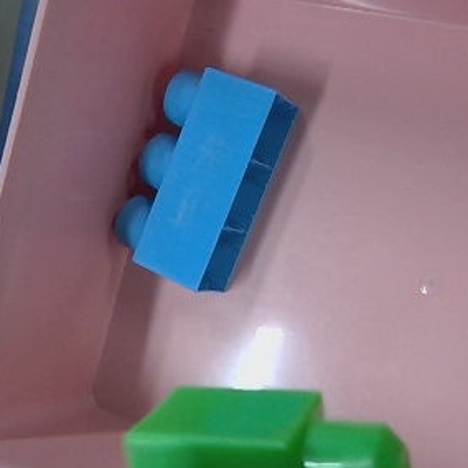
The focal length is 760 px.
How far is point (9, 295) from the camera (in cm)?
32.6
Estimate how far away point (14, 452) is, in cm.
32.6
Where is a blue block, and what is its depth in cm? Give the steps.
Pixel: (210, 175)
Opposite edges: (163, 273), (241, 79)
Apparent span = sqrt((241 - 163)**2 + (273 - 79)**2) = 209 px
Physical span ~ 9.4 cm
Distance = focal length * physical span / apparent span = 760 * 9.4 / 209 = 34.2 cm
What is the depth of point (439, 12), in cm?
32.4
